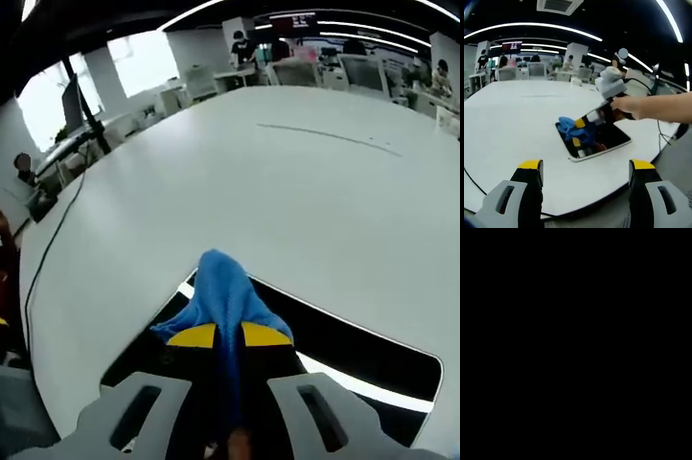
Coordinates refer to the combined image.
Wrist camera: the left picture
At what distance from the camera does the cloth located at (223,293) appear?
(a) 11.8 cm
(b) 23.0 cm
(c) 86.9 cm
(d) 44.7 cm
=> a
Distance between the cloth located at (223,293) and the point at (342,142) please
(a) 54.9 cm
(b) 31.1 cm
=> b
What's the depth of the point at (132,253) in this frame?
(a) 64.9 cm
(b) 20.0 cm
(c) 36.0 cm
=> b
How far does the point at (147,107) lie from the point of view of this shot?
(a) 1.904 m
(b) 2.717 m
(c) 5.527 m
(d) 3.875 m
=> d
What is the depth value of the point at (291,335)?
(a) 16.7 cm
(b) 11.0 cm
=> b
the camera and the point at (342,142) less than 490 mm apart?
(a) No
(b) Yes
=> b
